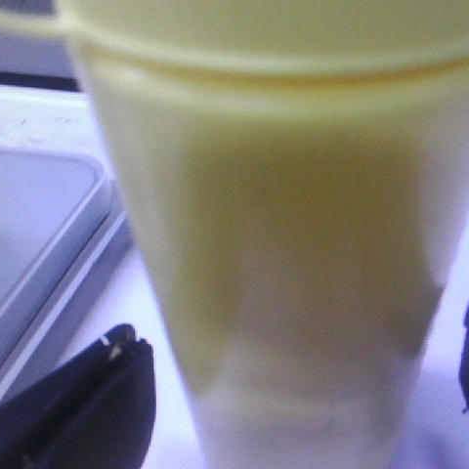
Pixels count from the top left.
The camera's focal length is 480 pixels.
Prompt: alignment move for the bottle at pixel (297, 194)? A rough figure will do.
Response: 2 mm to the left / 41 mm up

